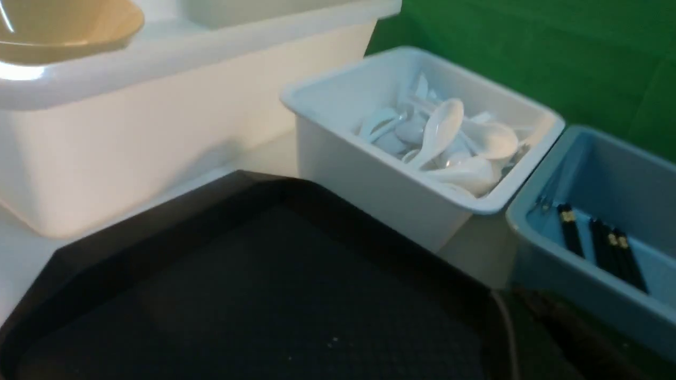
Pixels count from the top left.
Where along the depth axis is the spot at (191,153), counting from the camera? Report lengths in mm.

446 mm

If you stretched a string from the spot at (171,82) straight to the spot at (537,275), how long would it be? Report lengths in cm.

32 cm

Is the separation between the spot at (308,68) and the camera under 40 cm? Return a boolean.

false

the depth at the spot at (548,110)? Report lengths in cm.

58 cm

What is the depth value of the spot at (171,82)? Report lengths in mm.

370 mm

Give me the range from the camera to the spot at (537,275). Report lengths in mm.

379 mm

